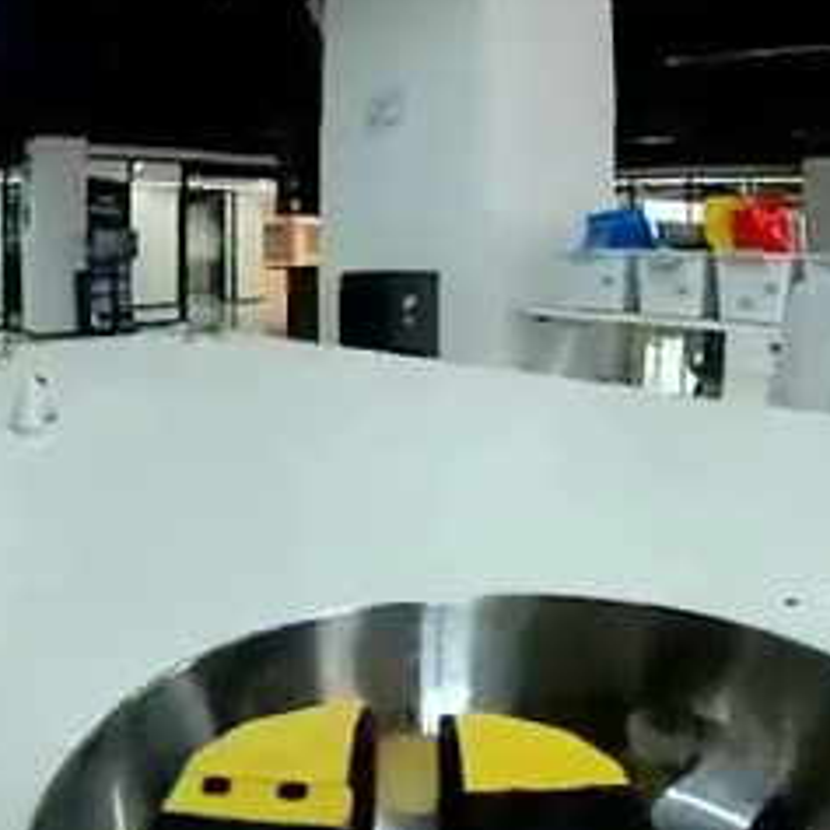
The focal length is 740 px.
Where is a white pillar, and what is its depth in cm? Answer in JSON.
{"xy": [467, 26], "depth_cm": 290.9}
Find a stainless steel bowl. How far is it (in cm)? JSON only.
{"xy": [786, 772], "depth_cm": 14.0}
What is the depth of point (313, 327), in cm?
385.7
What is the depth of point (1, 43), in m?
4.383
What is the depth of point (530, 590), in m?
0.424
